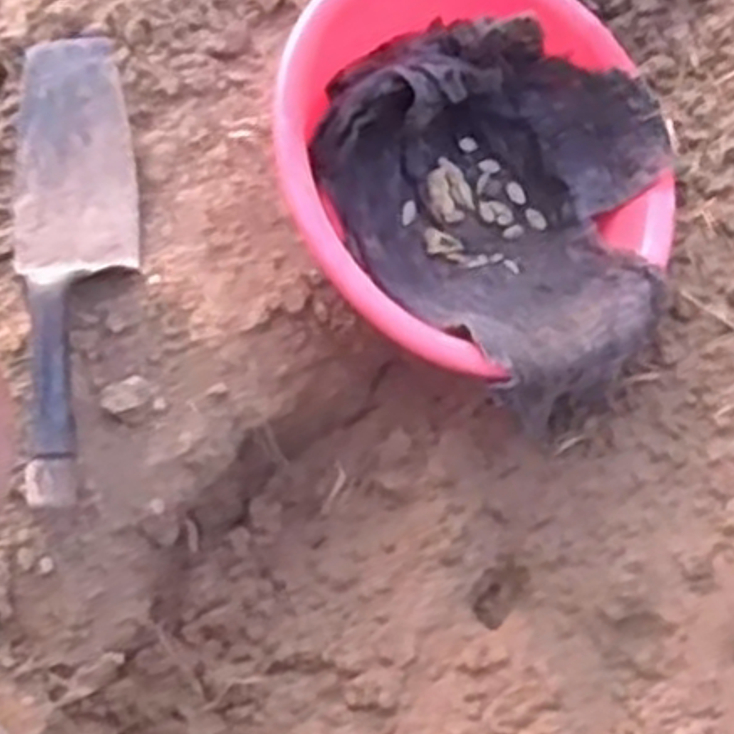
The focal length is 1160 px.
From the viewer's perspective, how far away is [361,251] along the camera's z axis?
2.221ft

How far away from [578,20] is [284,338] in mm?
262

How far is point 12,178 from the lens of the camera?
67.9 cm

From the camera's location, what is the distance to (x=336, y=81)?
0.668 m

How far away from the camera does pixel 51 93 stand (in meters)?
0.671

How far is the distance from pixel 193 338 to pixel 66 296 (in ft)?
0.232

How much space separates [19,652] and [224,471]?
0.451 feet

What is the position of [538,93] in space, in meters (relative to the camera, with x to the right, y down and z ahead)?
(0.107, -0.171, 0.709)

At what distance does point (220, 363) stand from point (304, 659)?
0.557ft

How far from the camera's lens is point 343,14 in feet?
2.087

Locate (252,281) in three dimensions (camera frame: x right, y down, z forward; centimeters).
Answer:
(-6.3, -4.9, 66.3)

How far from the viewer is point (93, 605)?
2.049ft

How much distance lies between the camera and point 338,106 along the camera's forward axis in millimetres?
660

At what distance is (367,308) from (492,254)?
0.415 ft

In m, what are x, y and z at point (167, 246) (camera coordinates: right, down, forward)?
(-0.110, -0.069, 0.663)

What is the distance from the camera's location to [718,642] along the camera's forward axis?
25.12 inches

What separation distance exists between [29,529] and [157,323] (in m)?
0.124

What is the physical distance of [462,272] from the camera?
2.235 ft
